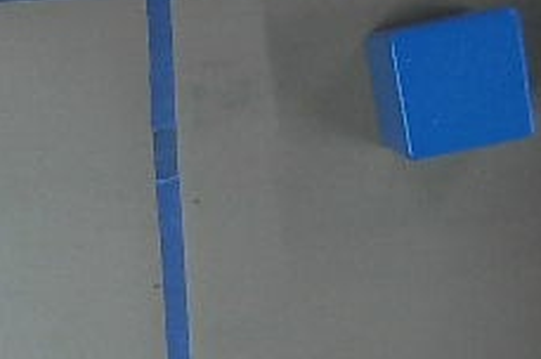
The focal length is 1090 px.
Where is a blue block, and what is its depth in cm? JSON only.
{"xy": [447, 76], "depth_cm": 41.4}
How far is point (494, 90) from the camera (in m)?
0.415
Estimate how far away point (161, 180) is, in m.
0.473
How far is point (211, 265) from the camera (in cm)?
48.1
